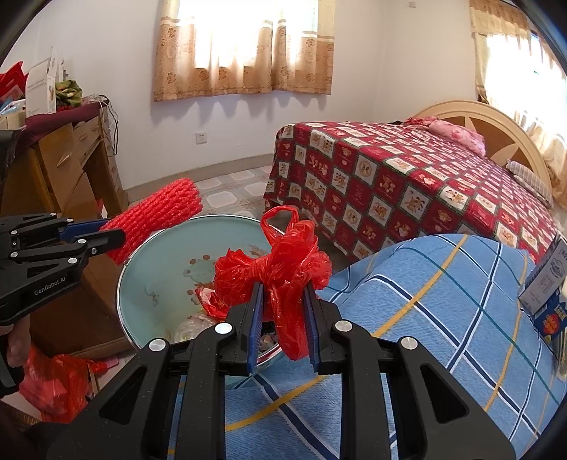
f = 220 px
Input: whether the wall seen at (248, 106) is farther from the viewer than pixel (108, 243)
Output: Yes.
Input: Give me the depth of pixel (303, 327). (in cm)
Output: 11.2
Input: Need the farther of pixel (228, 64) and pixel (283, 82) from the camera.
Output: pixel (283, 82)
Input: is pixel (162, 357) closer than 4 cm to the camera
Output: No.
